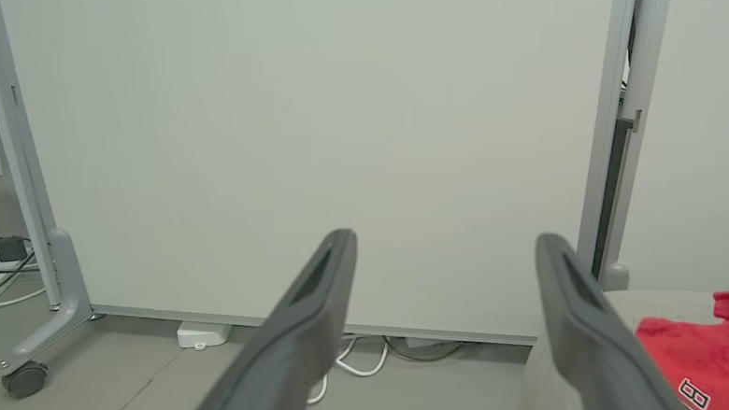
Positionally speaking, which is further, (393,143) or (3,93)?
(3,93)

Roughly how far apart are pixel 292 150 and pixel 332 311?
0.721 meters

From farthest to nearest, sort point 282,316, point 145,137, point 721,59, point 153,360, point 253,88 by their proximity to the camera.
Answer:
1. point 153,360
2. point 145,137
3. point 253,88
4. point 721,59
5. point 282,316

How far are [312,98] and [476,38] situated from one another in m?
0.269

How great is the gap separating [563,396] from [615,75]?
0.483 meters

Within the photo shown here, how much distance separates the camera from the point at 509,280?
2.534ft

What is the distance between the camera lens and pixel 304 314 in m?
0.083

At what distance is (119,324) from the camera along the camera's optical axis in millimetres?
1081

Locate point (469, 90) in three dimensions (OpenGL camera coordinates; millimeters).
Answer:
(157, 174, -683)

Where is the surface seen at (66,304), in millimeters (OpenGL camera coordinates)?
(-579, -198, -992)

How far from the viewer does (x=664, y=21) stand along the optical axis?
574 millimetres

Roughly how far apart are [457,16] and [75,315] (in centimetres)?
91.3

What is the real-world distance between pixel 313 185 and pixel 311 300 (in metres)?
0.724

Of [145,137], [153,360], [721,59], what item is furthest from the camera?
[153,360]

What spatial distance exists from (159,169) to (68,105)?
0.181 m

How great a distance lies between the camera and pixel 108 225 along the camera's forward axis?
36.94 inches

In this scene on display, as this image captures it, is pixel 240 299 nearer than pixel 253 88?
No

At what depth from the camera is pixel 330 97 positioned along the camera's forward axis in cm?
74.2

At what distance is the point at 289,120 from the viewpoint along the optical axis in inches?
30.45

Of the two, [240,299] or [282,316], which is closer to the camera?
[282,316]

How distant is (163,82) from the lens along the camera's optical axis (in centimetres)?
80.7

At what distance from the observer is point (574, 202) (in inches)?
27.44

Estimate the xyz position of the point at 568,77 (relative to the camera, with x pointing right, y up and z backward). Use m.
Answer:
(0.297, 0.190, -0.638)
